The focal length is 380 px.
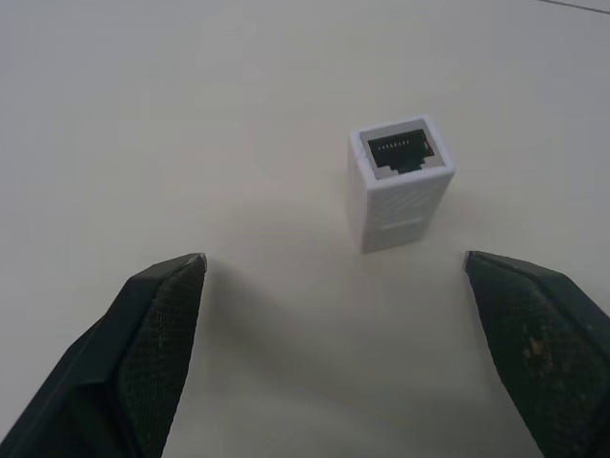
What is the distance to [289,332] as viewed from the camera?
0.101 m

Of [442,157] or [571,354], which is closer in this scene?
[571,354]

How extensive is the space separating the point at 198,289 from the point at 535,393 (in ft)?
0.240

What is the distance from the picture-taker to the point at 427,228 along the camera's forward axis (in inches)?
4.19

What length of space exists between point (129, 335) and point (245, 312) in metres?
0.045

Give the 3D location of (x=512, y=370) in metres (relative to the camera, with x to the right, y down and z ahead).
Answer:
(0.042, 0.029, 0.076)

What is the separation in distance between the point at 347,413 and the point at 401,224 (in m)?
0.049

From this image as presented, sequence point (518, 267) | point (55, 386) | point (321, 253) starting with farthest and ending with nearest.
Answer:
point (321, 253) → point (518, 267) → point (55, 386)

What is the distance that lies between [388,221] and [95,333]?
69 mm

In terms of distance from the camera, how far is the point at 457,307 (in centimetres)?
10.3

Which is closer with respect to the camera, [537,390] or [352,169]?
[537,390]

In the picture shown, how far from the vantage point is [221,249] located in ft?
0.369

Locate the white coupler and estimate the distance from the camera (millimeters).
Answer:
(402, 181), 85 millimeters

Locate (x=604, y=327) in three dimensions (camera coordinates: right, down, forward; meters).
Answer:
(0.048, 0.016, 0.060)

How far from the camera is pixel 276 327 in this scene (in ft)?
0.332

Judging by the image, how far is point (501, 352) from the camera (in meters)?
0.081

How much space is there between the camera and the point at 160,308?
0.070 metres

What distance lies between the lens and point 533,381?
0.070 meters
